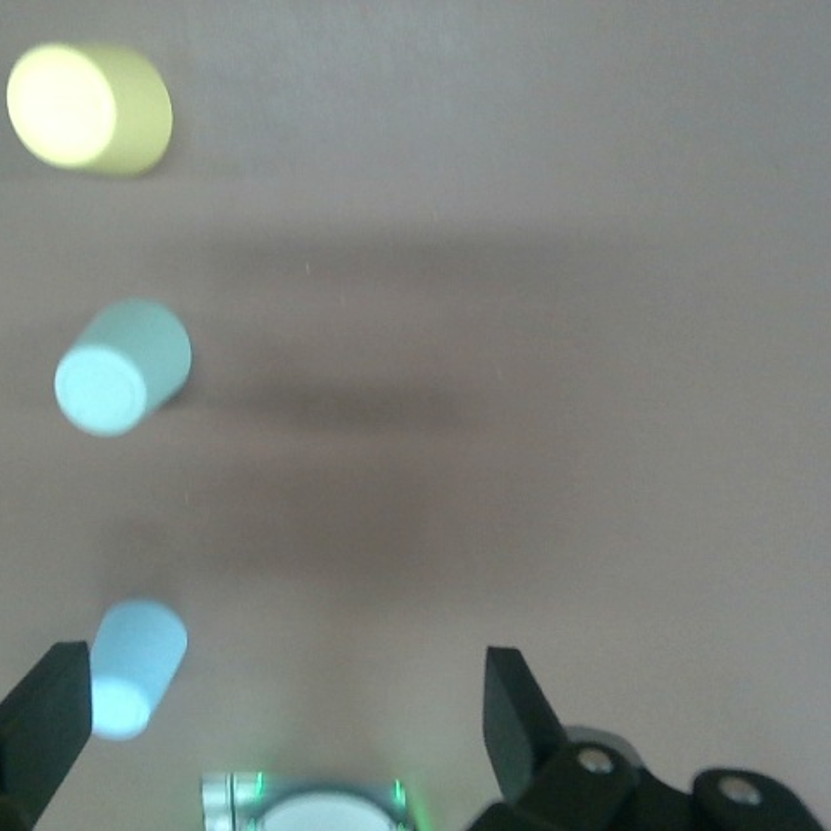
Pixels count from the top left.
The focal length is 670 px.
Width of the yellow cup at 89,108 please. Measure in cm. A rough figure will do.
6 centimeters
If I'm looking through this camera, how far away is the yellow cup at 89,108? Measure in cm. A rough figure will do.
34 centimeters
